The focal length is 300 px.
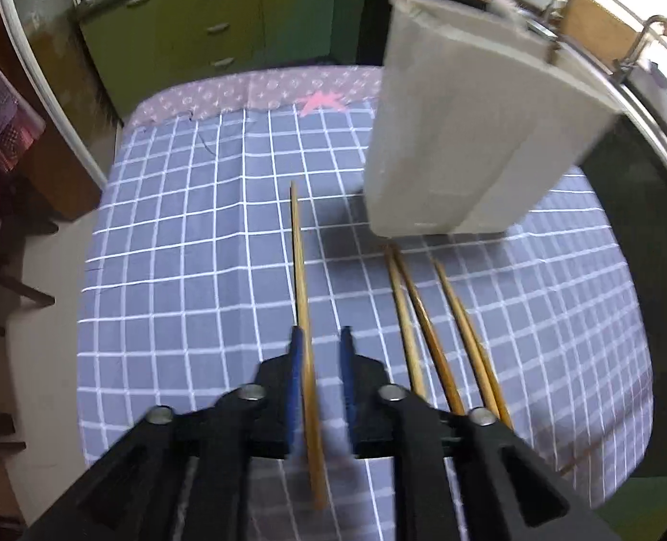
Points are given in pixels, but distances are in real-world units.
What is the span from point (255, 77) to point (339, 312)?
30.0cm

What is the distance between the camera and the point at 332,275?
203mm

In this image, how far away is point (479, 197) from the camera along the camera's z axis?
0.568 feet

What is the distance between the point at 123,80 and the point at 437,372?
1.704 metres

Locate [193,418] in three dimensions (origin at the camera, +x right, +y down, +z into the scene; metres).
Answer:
(-0.039, 0.043, 0.070)

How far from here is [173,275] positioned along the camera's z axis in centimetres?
19.3

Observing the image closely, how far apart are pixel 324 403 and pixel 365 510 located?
3.20 inches

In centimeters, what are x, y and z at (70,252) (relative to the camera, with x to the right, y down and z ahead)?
(-115.5, -7.1, 91.3)

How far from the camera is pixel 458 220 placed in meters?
0.202

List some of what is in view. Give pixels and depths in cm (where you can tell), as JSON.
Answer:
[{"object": "tap", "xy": [648, 36]}, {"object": "checked tablecloth", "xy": [208, 257], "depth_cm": 20.1}]

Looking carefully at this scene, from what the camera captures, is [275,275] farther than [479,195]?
Yes

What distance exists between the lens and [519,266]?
22.0 cm

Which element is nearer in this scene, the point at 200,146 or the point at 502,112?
the point at 502,112

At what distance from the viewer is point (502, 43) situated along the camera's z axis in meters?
0.074

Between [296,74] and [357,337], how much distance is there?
0.313 metres

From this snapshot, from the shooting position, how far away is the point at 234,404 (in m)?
0.073

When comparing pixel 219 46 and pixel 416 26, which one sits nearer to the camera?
pixel 416 26

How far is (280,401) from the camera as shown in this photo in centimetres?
7.8
